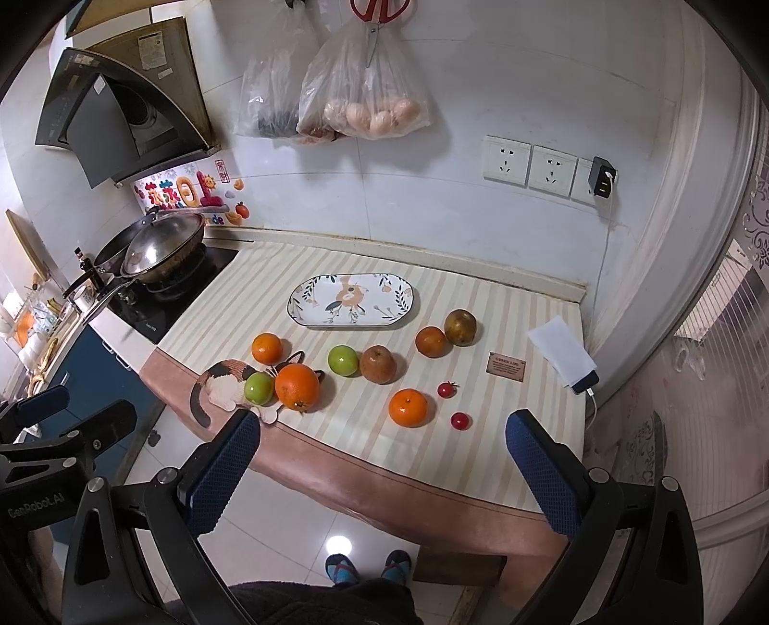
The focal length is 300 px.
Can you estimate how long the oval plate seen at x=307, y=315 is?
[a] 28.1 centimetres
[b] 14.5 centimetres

a

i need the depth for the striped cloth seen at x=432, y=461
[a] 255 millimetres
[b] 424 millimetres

b

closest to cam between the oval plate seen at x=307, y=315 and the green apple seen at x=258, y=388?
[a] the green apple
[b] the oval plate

a

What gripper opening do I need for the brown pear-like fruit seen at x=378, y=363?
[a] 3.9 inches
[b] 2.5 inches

b

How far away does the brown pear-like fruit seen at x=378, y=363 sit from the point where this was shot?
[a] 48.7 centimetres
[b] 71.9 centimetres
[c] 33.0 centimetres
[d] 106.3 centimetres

a

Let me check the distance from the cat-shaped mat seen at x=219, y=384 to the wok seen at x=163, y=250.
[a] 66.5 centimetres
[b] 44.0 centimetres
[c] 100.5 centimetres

b

